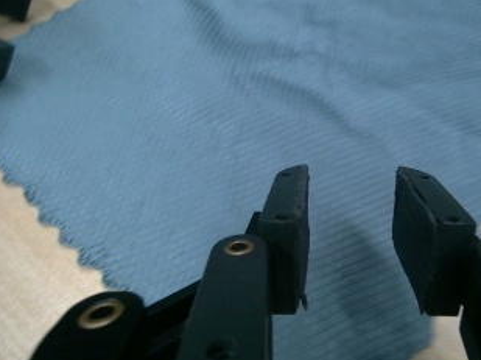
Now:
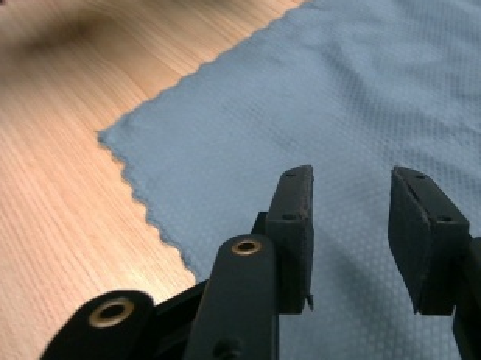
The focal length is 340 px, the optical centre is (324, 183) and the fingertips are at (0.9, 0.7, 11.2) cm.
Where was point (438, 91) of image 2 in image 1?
[292, 18]
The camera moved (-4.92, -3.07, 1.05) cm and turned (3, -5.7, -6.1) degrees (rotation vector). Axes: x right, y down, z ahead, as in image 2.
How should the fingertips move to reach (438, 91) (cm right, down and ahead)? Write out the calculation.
In image 1: (292, 18)
Lens distortion: small
Without the rotation = (292, 18) rotated by (-3, 5.7, 6.1) degrees = (343, 39)
Parallax in x = 343 − 438 = -95 px
Pixels from centre = 343 − 324 = 19 px
Depth = (focal length × move right − pixels from centre × move ahead) ÷ parallax = (340 × (-4.92) − 19 × 1.05) ÷ (-95) = (-1672.8 − 19.95) ÷ (-95) = -1692.75 ÷ (-95) = 17.8 cm
Right of the camera = (x − centre x) × depth ÷ focal length = (438 − 324) × 17.8 ÷ 340 = 6.0 cm
Down from the camera = (y − centre y) × depth ÷ focal length = (91 − 183) × 17.8 ÷ 340 = -4.8 cm
From the fingertips = (right, down, depth) − fingertips = (6.0, -4.8, 17.8) − (0.9, 0.7, 11.2) = (5.1, -5.5, 6.6) cm
Between the fingers? no
